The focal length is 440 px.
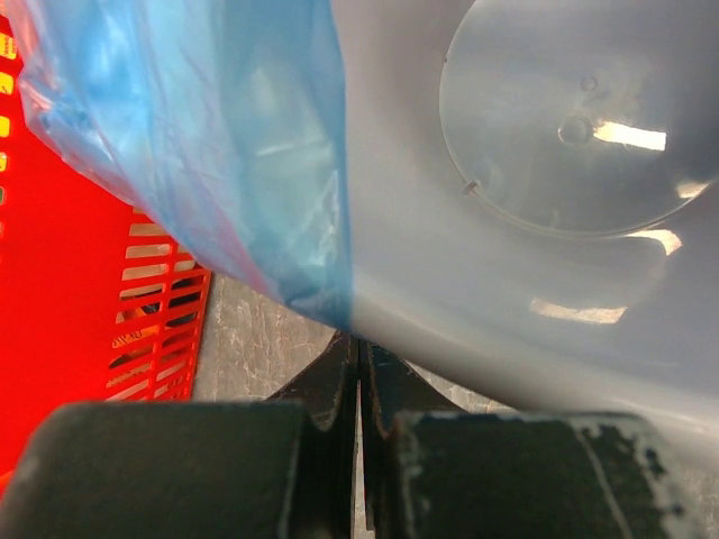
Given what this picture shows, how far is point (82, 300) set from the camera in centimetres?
25.6

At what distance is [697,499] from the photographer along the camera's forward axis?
0.890 ft

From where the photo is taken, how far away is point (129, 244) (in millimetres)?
280

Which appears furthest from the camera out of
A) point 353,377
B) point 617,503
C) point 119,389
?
point 119,389

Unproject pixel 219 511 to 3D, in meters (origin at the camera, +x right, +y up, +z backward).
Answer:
(-0.010, -0.016, -0.029)

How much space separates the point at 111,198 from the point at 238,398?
210 millimetres

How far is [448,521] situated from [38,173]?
254 mm

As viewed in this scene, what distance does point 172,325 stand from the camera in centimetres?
35.0

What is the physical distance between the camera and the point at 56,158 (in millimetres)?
217

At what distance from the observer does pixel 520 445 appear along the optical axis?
0.104ft

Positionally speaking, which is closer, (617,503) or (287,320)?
(617,503)

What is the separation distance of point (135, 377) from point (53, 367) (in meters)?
0.075

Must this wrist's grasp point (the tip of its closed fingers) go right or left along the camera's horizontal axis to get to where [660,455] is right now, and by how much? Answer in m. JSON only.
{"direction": "right", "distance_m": 0.024}

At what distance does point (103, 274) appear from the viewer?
26.6 centimetres

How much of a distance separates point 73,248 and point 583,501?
0.910 ft

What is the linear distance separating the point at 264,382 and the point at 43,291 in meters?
0.194

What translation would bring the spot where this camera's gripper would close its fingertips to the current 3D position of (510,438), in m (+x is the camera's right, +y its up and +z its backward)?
(0.013, 0.007, 0.117)

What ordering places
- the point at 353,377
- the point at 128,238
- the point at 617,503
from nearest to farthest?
the point at 617,503 → the point at 353,377 → the point at 128,238

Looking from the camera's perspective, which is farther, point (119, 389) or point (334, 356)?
point (119, 389)

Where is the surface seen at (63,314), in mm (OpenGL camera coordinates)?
(-171, -25, -246)

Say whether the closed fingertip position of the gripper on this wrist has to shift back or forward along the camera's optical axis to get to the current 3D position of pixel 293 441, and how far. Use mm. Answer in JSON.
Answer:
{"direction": "back", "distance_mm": 114}

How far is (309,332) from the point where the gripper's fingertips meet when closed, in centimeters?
22.2

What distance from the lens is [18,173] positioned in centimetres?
20.2

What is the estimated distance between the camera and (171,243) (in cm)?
32.0

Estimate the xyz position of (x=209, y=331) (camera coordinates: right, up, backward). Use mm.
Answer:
(-142, -55, -399)

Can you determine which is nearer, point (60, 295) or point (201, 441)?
point (201, 441)
